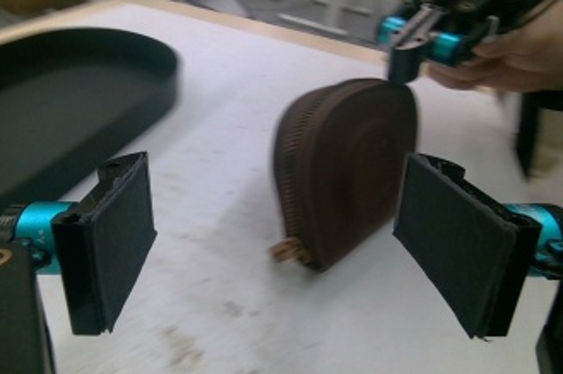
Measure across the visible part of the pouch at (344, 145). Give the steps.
Physical span ≈ 9.3 cm
Edges: (343, 257), (346, 81)
Span in the image = √((346 − 343)² + (257 − 81)²) = 176 px
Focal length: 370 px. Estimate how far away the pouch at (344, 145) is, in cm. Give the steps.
Distance from the camera = focal length × physical span / span in the image = 370 × 9.3 / 176 = 19.6 cm
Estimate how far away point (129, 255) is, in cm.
8.7
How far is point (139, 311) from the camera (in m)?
0.17
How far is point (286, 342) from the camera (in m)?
0.17
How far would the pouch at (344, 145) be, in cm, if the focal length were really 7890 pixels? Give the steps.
Distance from the camera = focal length × physical span / span in the image = 7890 × 9.3 / 176 = 416.9 cm
